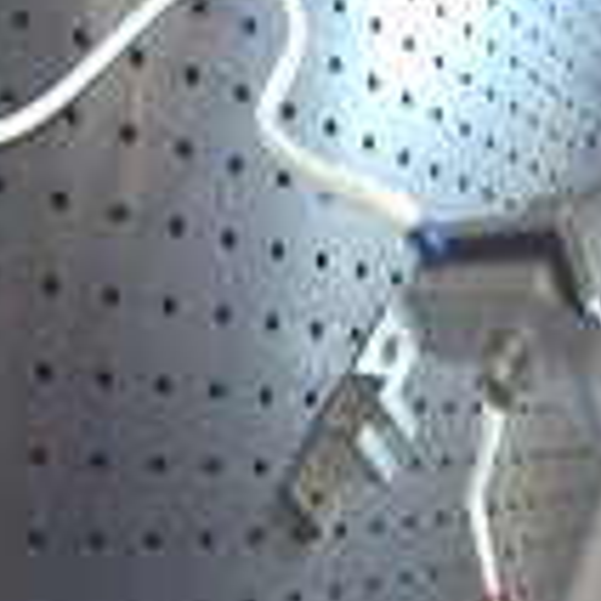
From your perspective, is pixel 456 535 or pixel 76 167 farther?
pixel 456 535

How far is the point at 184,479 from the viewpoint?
0.801ft

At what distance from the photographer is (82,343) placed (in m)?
0.220

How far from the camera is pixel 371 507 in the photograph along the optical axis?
0.993ft

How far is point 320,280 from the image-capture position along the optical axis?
284mm

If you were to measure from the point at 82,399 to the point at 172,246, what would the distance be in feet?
0.196

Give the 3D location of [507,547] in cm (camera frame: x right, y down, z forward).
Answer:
(13.9, 12.5, 37.2)

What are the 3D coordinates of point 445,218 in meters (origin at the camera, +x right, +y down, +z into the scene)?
(0.082, -0.035, 0.333)

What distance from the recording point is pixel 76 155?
21.8 centimetres

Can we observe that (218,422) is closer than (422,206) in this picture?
Yes

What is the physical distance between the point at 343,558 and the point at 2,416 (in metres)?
0.173

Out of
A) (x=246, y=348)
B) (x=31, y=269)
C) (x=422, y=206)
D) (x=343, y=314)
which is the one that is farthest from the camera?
(x=422, y=206)

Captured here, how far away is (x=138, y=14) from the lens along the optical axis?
0.737 feet

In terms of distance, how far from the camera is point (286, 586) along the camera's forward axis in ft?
0.896

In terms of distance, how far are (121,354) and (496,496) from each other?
250 millimetres

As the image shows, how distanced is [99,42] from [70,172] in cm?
4.2

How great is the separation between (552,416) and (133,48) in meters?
0.331

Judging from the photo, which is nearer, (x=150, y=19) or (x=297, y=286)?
(x=150, y=19)

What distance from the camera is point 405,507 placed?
31.6 cm

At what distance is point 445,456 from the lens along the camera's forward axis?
1.094 feet

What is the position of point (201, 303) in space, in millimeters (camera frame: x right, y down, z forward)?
(-42, 1, 249)

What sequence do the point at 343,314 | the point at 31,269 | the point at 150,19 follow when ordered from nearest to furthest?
the point at 31,269
the point at 150,19
the point at 343,314

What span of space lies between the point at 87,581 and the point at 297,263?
14.1 cm
